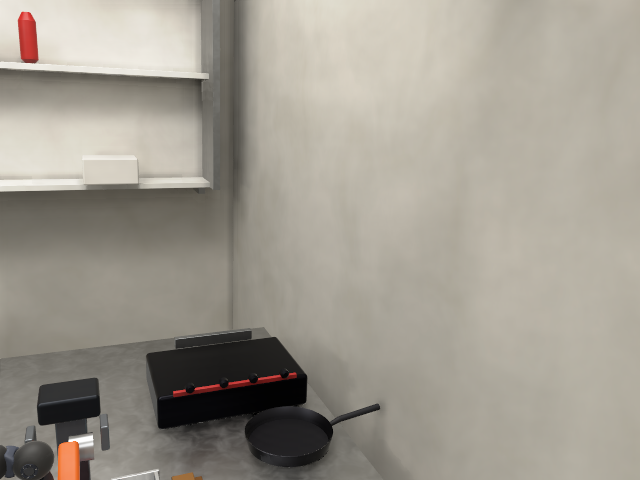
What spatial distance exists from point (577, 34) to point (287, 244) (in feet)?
5.917

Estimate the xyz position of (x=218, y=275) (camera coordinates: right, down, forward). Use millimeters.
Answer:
(-672, 235, 3728)

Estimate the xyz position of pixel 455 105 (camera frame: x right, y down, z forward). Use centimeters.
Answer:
(34.6, -34.4, 143.9)

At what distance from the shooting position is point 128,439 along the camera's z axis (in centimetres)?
177.7

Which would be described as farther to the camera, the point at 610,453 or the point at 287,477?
the point at 287,477

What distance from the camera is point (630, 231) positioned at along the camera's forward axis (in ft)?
3.267

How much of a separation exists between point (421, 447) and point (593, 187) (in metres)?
0.973

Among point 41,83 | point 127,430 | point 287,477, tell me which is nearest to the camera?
point 287,477

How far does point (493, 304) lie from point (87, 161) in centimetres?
233.1

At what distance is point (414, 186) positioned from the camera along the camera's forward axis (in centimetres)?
163.9

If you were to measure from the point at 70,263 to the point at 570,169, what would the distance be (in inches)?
118.28

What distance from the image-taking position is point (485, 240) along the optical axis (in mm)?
1360

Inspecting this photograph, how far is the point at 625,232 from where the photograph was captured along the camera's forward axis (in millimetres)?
1005

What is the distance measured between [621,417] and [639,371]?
0.102 m

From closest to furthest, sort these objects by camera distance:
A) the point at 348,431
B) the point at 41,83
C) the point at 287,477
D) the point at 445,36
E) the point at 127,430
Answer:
the point at 445,36
the point at 287,477
the point at 127,430
the point at 348,431
the point at 41,83

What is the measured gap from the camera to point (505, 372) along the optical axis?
1.320 metres

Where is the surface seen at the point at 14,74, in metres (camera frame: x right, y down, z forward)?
(-1.585, -0.859, 2.922)

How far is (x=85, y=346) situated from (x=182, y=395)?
6.493ft

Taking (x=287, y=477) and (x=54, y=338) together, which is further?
(x=54, y=338)

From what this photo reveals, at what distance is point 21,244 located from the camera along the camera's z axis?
3227mm

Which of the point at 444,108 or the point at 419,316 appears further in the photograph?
the point at 419,316

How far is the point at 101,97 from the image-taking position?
3105 mm

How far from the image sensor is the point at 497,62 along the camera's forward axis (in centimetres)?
128.6
